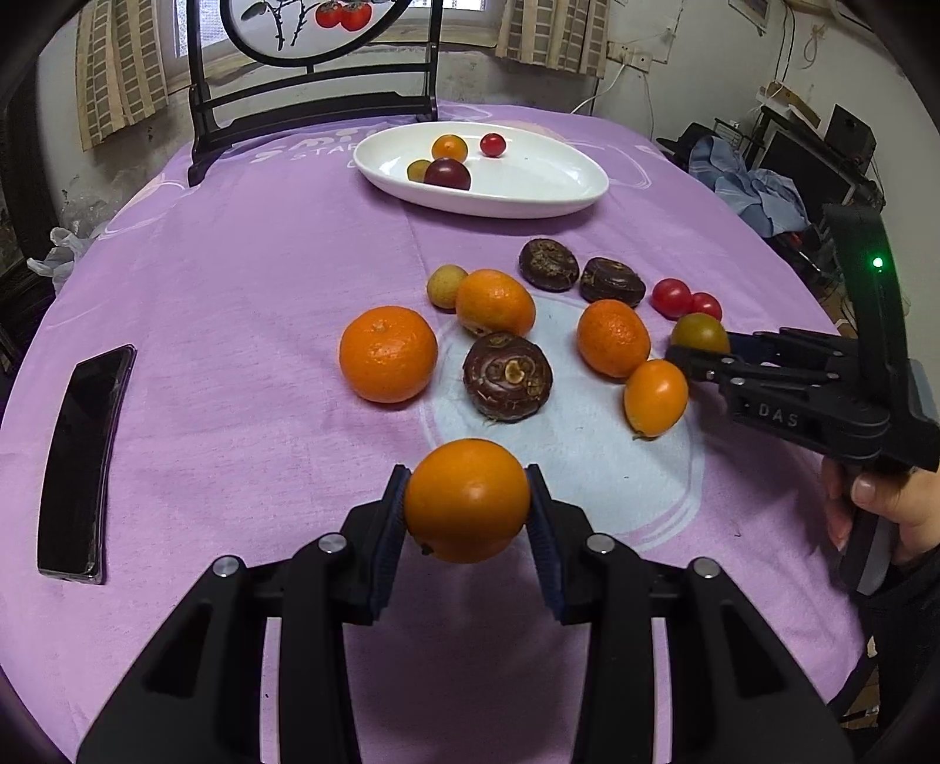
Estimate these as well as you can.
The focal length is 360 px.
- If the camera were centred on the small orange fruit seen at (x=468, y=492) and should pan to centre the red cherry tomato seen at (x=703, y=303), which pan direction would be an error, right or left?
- left
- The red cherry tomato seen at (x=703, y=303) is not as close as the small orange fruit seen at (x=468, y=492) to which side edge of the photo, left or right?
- left
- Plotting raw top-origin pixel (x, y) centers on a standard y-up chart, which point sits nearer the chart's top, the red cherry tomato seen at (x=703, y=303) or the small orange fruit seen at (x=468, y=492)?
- the small orange fruit
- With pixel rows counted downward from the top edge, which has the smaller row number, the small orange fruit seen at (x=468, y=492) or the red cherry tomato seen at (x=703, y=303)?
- the red cherry tomato
